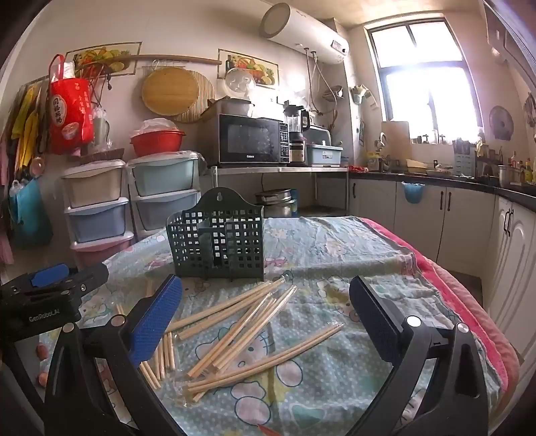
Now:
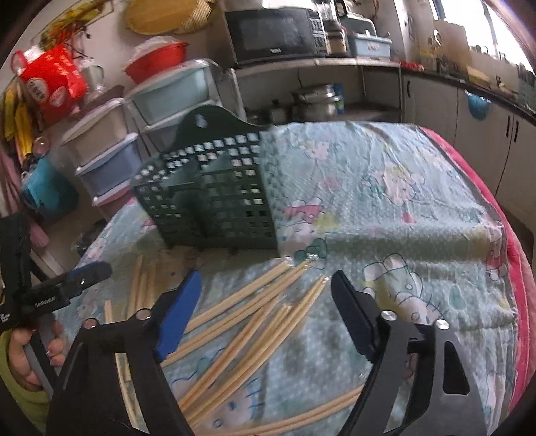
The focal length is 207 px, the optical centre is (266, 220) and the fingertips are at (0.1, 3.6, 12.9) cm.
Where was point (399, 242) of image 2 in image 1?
[336, 269]
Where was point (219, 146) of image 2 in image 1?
[227, 214]
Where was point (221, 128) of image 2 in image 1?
[230, 203]
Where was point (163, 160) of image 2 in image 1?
[184, 216]
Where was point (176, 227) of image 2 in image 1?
[190, 261]
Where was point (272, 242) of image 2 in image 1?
[260, 272]
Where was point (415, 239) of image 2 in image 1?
[346, 266]
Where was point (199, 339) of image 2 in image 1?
[215, 319]
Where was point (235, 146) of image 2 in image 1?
[238, 216]
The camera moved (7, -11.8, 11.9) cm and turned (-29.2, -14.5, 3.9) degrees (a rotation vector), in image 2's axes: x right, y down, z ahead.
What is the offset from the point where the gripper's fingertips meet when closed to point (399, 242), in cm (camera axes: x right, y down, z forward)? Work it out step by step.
Same point in image 1: (336, 269)
Lens distortion: large, but it mostly cancels out here
Without the rotation = (336, 269) rotated by (29.2, 14.5, -3.9) degrees = (404, 152)
Shift in y = 152 − 242 = -90 px
Pixels from centre = 152 − 220 = -68 px
Depth = (focal length × move down − pixels from centre × move ahead) ÷ shift = (207 × (-11.8) − (-68) × 11.9) ÷ (-90) = (-2442.6 − (-809.2)) ÷ (-90) = -1633.4 ÷ (-90) = 18.1 cm
Right of the camera ≈ 13.9 cm
Down from the camera ≈ 2.3 cm
Offset = (right, down, depth) − fingertips = (13.9, 2.3, 18.1) − (0.1, 3.6, 12.9) = (13.8, -1.3, 5.2) cm
Between the fingers? no
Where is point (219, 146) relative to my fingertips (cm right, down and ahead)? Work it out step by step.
Same point in image 1: (227, 214)
Lens distortion: small
Without the rotation = (227, 214) rotated by (29.2, 14.5, -3.9) degrees = (275, 98)
Shift in x = 275 − 219 = 56 px
Pixels from centre = 275 − 266 = 9 px
Depth = (focal length × move right − pixels from centre × move ahead) ÷ shift = (207 × 7 − 9 × 11.9) ÷ 56 = (1449 − 107.1) ÷ 56 = 1341.9 ÷ 56 = 24.0 cm
Right of the camera ≈ -5.7 cm
Down from the camera ≈ -9.2 cm
Offset = (right, down, depth) − fingertips = (-5.7, -9.2, 24.0) − (0.1, 3.6, 12.9) = (-5.8, -12.8, 11.1) cm
Between the fingers? no
